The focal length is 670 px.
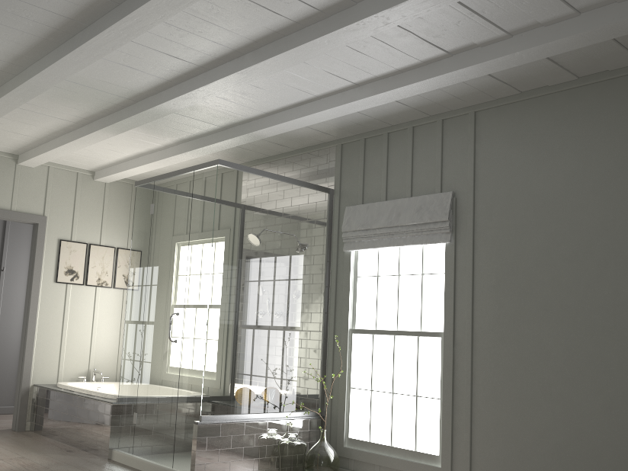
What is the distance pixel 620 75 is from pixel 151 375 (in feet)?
12.7

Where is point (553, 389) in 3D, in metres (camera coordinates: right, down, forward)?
(1.45, 0.93, 4.19)

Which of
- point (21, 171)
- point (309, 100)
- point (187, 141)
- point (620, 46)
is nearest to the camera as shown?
point (620, 46)

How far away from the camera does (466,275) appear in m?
4.73

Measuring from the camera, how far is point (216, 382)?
4814 millimetres

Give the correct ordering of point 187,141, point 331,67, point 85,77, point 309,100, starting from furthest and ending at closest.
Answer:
point 187,141, point 309,100, point 85,77, point 331,67

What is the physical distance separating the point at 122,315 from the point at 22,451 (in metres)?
2.15

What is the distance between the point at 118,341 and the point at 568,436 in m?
4.96

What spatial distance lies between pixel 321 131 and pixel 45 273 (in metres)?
3.37

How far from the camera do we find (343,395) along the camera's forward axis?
5.35 meters

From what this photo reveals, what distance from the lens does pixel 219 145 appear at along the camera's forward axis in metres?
5.80

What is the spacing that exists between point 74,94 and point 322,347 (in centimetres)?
278

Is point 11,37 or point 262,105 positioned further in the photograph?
point 262,105

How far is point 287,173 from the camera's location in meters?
6.24

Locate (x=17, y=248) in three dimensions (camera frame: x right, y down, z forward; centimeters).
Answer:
(-360, 16, 796)

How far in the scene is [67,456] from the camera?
17.8ft

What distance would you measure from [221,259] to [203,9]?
1.94 metres

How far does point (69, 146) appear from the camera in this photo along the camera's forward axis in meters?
6.01

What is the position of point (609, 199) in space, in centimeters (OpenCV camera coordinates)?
(175, -21, 411)

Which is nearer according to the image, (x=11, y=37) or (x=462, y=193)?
(x=11, y=37)

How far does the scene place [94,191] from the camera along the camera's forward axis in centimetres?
734

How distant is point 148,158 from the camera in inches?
257

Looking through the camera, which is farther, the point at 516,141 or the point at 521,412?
the point at 516,141
